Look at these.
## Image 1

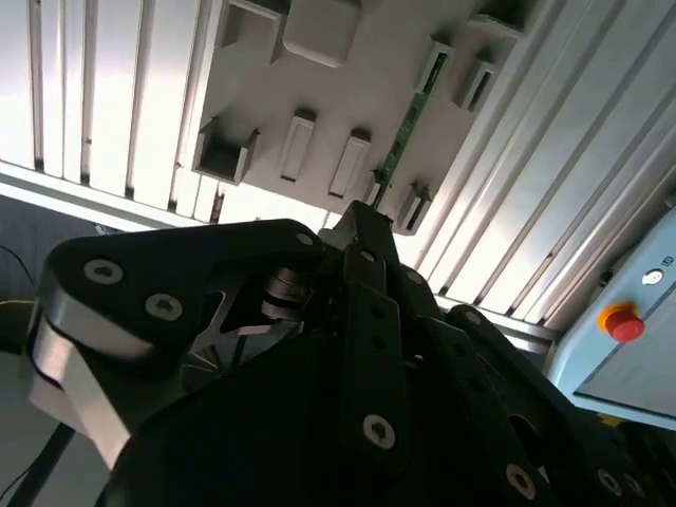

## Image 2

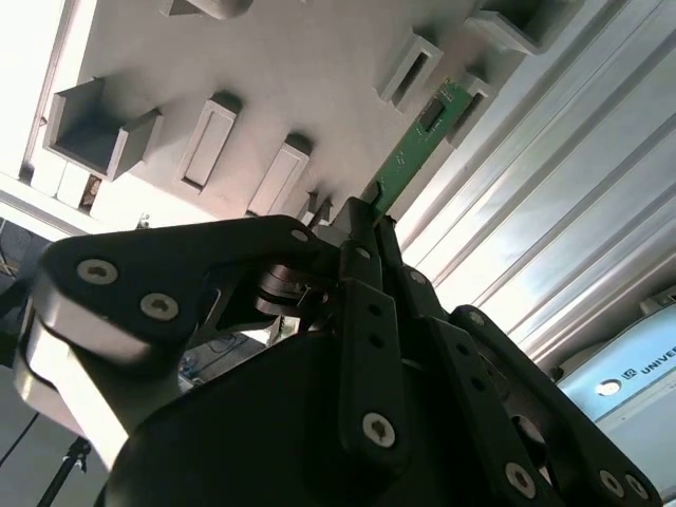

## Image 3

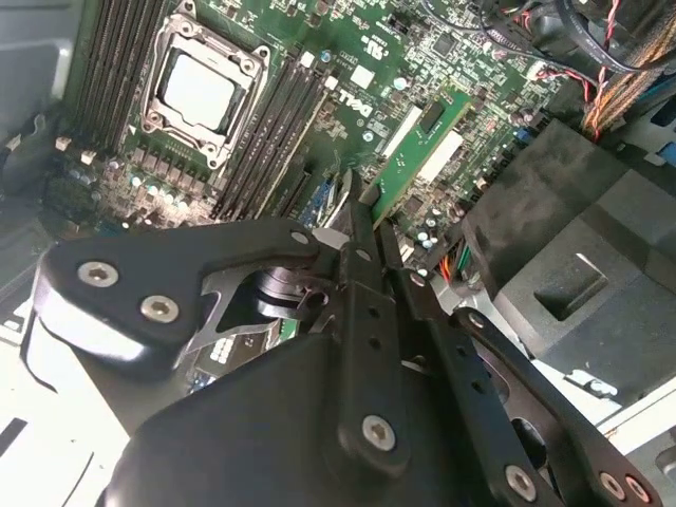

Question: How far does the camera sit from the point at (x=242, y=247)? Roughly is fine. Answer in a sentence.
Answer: Its depth is about 0.10 m.

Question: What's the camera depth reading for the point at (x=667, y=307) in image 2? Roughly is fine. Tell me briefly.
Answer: Roughly 0.28 m from the viewpoint.

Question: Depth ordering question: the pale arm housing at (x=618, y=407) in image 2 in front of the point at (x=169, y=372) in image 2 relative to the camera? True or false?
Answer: false

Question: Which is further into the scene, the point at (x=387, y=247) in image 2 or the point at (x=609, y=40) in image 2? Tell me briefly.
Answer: The point at (x=609, y=40) in image 2, by depth.

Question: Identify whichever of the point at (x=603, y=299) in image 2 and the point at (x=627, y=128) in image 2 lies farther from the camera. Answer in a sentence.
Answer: The point at (x=603, y=299) in image 2 lies farther out.

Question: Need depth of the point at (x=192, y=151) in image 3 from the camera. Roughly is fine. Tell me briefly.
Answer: 0.33 m from the camera.

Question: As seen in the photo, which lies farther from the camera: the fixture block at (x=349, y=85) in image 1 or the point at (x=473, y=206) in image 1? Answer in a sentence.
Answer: The point at (x=473, y=206) in image 1 is farther.

